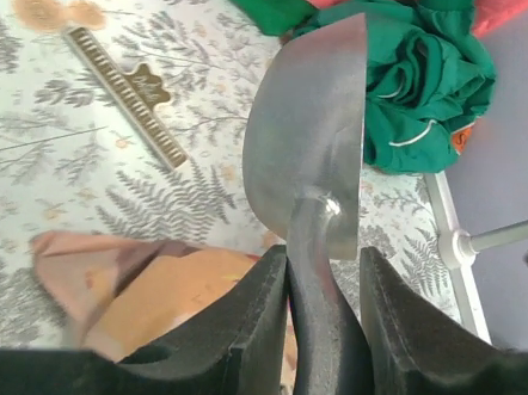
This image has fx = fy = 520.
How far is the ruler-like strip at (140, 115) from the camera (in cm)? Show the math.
Actual size ≈ 14.8 cm
Opposite edges: (71, 28), (180, 165)
Size in the image = √((180 − 71)² + (165 − 28)²) = 175 px
Depth = focal length × actual size / size in the image = 520 × 14.8 / 175 = 44.0 cm
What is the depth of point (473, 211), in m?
0.837
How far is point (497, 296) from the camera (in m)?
0.830
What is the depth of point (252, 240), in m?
0.516
